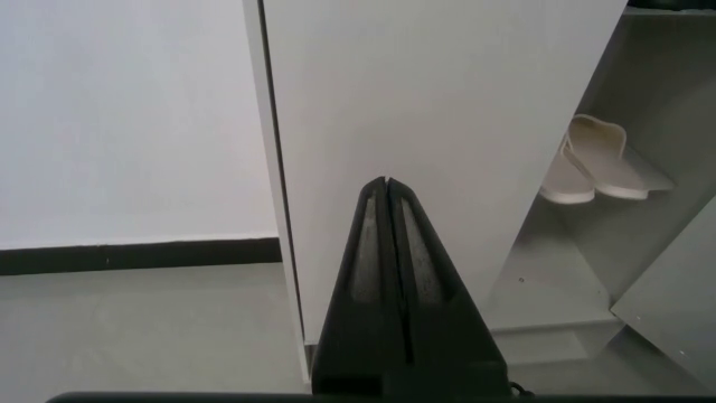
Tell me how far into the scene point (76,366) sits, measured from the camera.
From the look of it, point (76,366) is 0.611 m from the camera.
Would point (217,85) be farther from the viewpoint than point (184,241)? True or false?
false
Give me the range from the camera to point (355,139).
Point (355,139) has a depth from the camera of 0.276 m.
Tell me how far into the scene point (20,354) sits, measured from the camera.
From the look of it, point (20,354) is 0.623 m from the camera.
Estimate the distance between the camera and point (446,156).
Along the camera's viewing axis, point (446,156) is 0.300 m out.
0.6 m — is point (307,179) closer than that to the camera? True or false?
true
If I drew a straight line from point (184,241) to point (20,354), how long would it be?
The Euclidean distance from point (184,241) to point (20,354) measures 0.316 m.
